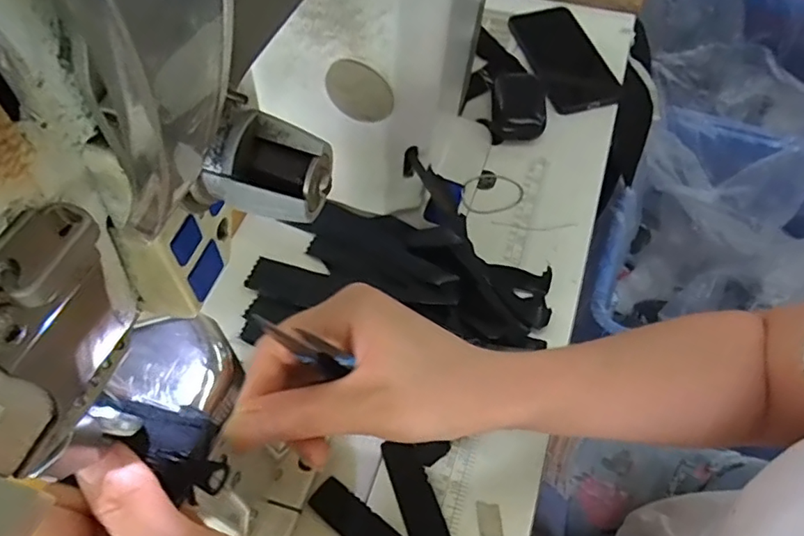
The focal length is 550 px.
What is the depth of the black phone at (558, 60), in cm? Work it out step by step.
Edge pixels: (537, 11), (593, 109)
Actual size across the line of sight ≈ 12.6 cm
Apparent size = √((593 − 537)² + (109 − 11)²) = 113 px
Distance = focal length × actual size / apparent size = 550 × 12.6 / 113 = 61.3 cm
